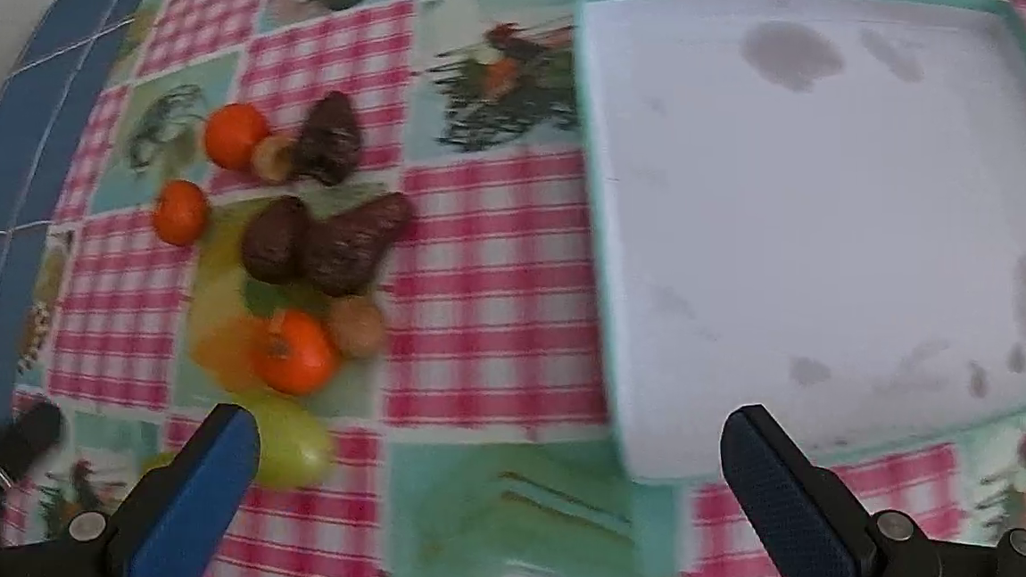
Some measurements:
How far into the scene is the dark wrinkled avocado at [343, 253], counting from the camera?
A: 22.5 cm
B: 5.0 cm
C: 2.3 cm
D: 10.6 cm
A
the depth at the white tray at [853, 221]?
A: 39.4 cm
B: 20.5 cm
B
The dark wrinkled avocado at [343, 253], length end to end?
A: 8.0 cm
B: 4.8 cm
C: 13.6 cm
B
Before I do anything, I need to know how wide the dark wrinkled avocado at [343, 253] is.
A: 11.3 cm
B: 5.7 cm
C: 2.9 cm
D: 22.3 cm
C
